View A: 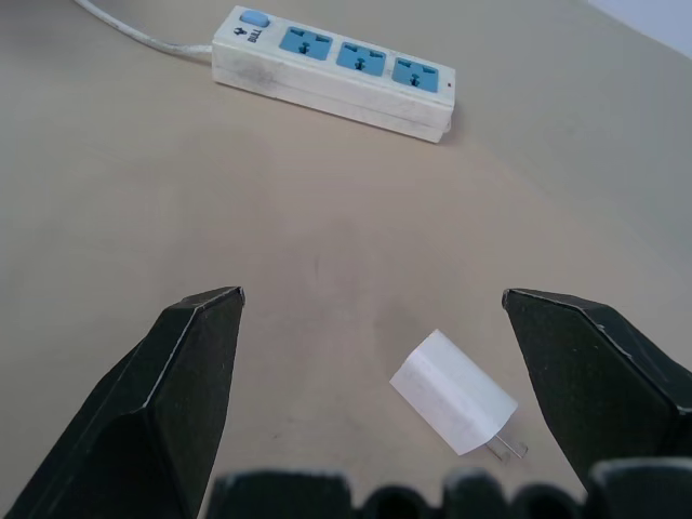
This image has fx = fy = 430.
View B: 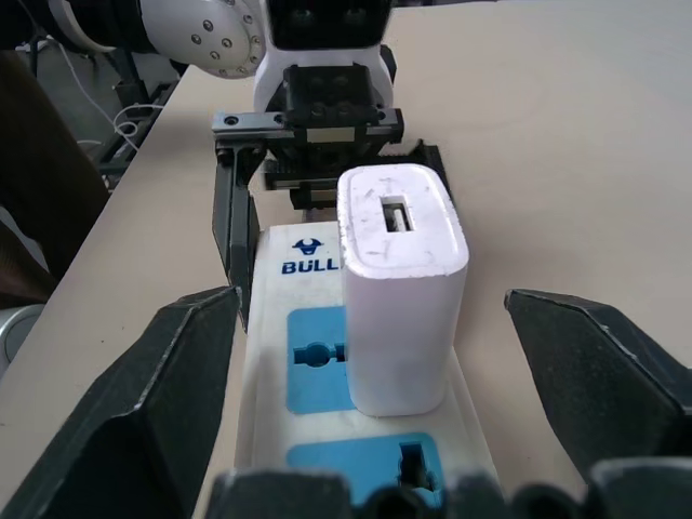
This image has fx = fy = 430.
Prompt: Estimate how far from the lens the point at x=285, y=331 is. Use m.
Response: Roughly 0.120 m

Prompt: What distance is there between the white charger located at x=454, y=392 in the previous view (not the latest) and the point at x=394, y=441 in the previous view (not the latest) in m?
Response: Roughly 0.039 m

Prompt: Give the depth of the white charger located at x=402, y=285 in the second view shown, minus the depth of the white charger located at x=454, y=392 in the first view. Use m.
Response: -0.111 m

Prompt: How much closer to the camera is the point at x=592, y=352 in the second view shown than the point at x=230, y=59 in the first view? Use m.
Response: 0.229 m

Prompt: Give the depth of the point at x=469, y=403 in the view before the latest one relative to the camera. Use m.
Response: Roughly 0.186 m

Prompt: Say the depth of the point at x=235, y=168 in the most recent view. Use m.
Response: Roughly 0.163 m

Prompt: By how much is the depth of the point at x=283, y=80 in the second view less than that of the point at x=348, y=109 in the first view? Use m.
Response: 0.136 m

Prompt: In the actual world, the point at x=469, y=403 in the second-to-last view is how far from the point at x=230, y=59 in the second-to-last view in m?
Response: Roughly 0.270 m

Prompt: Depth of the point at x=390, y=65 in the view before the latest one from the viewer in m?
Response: Roughly 0.315 m

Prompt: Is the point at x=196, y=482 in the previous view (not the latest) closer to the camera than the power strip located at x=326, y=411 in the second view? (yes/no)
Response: Yes

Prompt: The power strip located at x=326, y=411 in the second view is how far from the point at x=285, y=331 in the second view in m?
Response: Roughly 0.027 m

